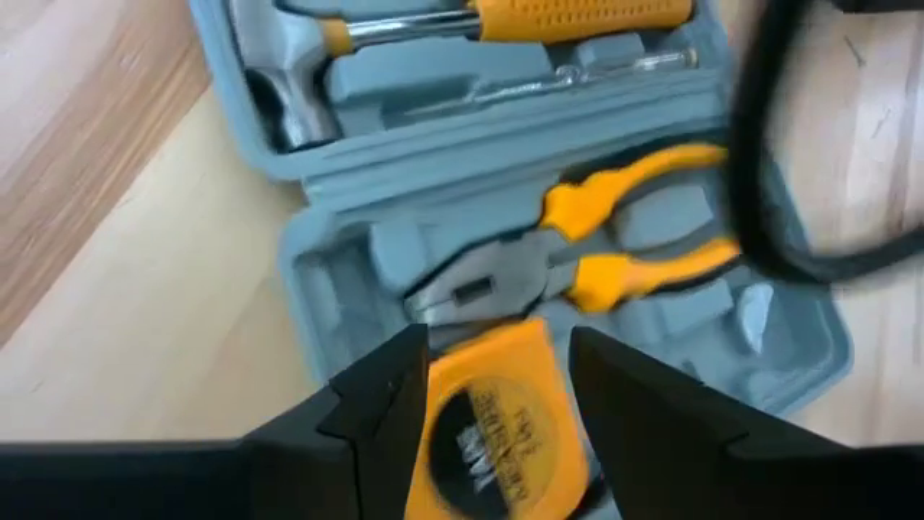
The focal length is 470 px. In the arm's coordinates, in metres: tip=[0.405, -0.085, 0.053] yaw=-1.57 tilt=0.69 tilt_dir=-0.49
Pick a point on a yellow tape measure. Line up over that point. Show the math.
Yellow tape measure: pixel (495, 431)
Going straight down, the gripper lands at: (483, 349)
Gap right in the picture ≈ 0.005 m
Gap up in the picture ≈ -0.021 m
Picture right, in the arm's axes = (cos(yaw), sin(yaw)) = (cos(-1.57), sin(-1.57)) = (0.001, -1.000)
Picture up, in the arm's axes = (-sin(yaw), cos(yaw)) = (1.000, 0.001)
Move = gap right × picture right + gap up × picture up = 0.005 × (0.001, -1.000) + (-0.021) × (1.000, 0.001) = (-0.021, -0.005) m
Target = tip + move = (0.405, -0.085) + (-0.021, -0.005) = (0.384, -0.090) m
Distance to move = √((-0.021)² + (-0.005)²) = 0.022 m
Lined up before the move (within 0.02 m)? 0.022 ≥ 0.02, so no
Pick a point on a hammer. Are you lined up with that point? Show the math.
Hammer: pixel (378, 33)
Going straight down, the gripper lands at: (483, 349)
Gap right in the picture ≈ -0.030 m
Gap up in the picture ≈ 0.095 m
Picture right, in the arm's axes = (cos(yaw), sin(yaw)) = (cos(-1.57), sin(-1.57)) = (0.001, -1.000)
Picture up, in the arm's axes = (-sin(yaw), cos(yaw)) = (1.000, 0.001)
Move = gap right × picture right + gap up × picture up = -0.030 × (0.001, -1.000) + 0.095 × (1.000, 0.001) = (0.095, 0.030) m
Target = tip + move = (0.405, -0.085) + (0.095, 0.030) = (0.500, -0.055) m
Distance to move = √(0.095² + 0.030²) = 0.100 m
Lined up (within 0.02 m)? 0.100 ≥ 0.02, so no
